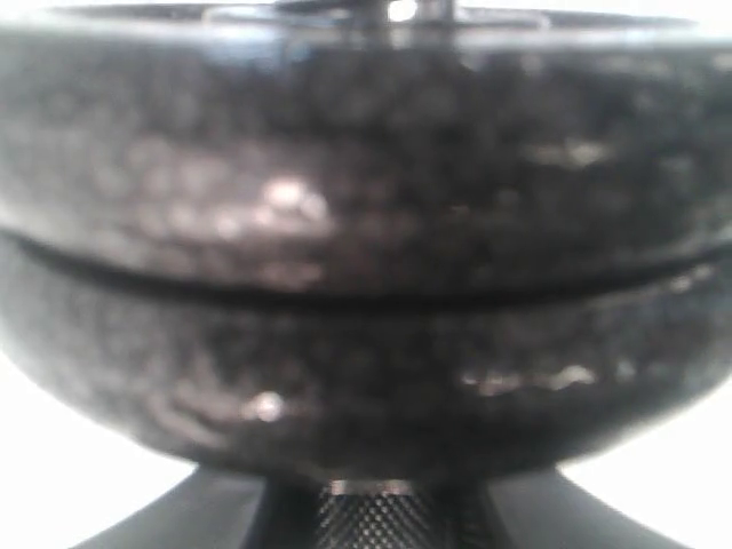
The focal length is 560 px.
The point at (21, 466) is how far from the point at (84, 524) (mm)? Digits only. 39
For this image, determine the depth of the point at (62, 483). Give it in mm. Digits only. 226
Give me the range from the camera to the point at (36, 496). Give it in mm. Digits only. 227
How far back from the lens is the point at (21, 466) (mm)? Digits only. 231
